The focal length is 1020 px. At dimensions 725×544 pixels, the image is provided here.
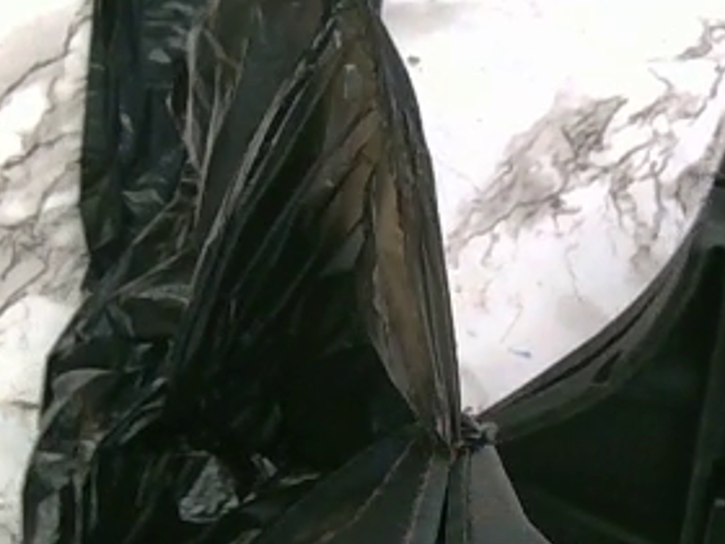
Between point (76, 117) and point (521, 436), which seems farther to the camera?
point (76, 117)

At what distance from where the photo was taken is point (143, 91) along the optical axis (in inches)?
16.04

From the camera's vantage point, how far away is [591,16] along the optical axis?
1.552 ft

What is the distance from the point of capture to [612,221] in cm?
44.5

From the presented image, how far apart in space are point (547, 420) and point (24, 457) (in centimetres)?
21.5

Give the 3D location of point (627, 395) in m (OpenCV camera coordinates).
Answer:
(0.054, 0.025, 0.200)

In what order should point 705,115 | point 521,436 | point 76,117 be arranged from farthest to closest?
point 705,115 → point 76,117 → point 521,436

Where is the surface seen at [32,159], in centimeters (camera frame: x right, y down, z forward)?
(-11.9, -4.1, 39.3)

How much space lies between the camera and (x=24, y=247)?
383mm

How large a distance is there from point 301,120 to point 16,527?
227 millimetres

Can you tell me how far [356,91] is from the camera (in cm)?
18.0

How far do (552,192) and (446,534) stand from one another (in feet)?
1.159

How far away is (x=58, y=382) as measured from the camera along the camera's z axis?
0.354 metres

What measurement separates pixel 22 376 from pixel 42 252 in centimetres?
4.6

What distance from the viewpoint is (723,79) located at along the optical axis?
48.2 centimetres

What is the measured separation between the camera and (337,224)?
0.592ft

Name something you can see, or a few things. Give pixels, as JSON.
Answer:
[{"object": "trash bag", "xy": [247, 213]}]

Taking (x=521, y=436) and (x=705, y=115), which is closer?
(x=521, y=436)
